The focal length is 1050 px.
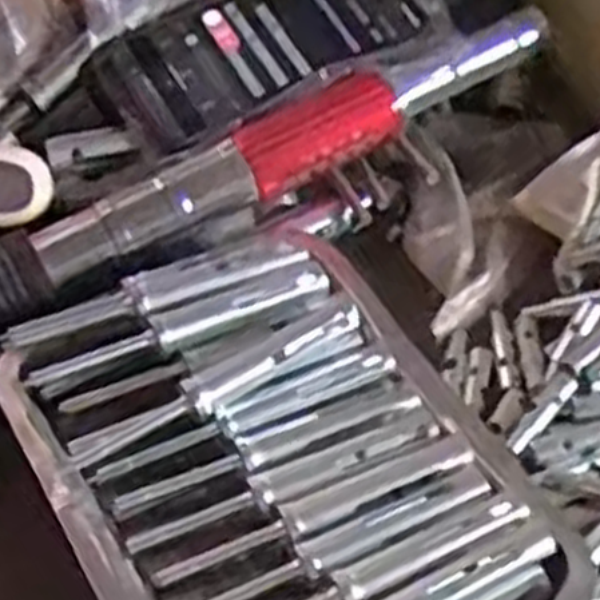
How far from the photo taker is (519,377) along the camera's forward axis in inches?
20.23

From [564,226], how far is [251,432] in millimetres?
209

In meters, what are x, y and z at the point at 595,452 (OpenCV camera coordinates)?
(0.138, 0.071, 0.481)

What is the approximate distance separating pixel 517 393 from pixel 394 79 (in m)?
0.180

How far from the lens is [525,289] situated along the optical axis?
565 millimetres

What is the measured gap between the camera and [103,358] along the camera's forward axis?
1.564 ft

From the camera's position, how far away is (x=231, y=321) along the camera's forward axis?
0.492 meters

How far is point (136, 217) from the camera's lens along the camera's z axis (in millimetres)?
539

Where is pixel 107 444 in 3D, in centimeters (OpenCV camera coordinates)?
(-8.6, 6.4, 46.3)

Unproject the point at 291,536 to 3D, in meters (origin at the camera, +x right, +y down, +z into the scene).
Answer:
(-0.003, 0.099, 0.430)

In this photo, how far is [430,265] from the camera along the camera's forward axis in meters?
0.562

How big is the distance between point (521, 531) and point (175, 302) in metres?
0.190

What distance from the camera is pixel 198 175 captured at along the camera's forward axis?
1.790 ft

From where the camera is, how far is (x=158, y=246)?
541 mm

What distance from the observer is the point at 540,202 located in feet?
1.868
